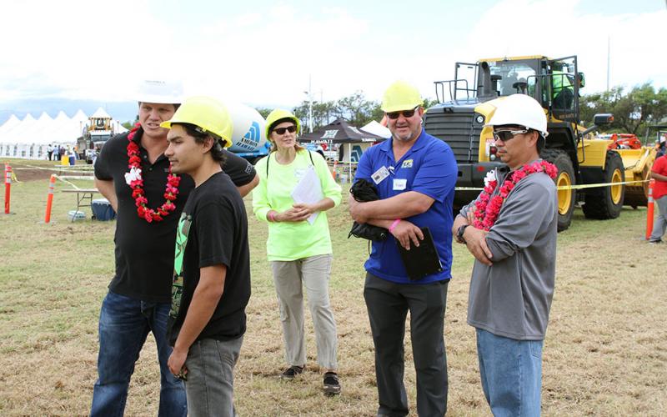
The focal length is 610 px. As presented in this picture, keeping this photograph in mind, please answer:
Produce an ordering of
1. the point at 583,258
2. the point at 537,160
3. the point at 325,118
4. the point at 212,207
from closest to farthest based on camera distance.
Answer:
the point at 212,207 < the point at 537,160 < the point at 583,258 < the point at 325,118

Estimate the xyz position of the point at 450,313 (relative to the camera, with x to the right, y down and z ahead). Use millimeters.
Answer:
(1157, 1034, 6074)

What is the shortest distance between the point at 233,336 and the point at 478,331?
1.11m

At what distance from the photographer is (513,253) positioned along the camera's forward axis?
262 centimetres

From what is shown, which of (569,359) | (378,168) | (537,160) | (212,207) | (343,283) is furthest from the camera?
(343,283)

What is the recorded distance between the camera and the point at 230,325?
2.48m

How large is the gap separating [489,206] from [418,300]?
2.78 feet

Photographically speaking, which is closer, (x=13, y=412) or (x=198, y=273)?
(x=198, y=273)

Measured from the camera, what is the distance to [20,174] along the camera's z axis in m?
29.5

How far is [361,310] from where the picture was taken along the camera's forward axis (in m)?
6.21

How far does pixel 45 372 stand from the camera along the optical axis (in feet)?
15.0

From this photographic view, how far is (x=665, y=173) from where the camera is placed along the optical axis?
9719 millimetres

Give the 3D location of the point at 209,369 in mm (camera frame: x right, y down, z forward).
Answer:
(-490, 635, 2434)

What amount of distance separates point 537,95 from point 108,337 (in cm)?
1010

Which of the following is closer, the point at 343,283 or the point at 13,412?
the point at 13,412

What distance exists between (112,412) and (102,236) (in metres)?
8.71

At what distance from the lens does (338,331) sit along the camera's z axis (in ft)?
18.3

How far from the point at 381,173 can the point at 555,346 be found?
251cm

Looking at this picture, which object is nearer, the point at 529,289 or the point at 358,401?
the point at 529,289

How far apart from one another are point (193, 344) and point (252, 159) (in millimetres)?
10530

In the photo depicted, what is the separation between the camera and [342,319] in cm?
593

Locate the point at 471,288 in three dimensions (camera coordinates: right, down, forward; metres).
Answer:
(0.64, 0.37, 2.86)

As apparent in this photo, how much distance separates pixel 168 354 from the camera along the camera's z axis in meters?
3.01
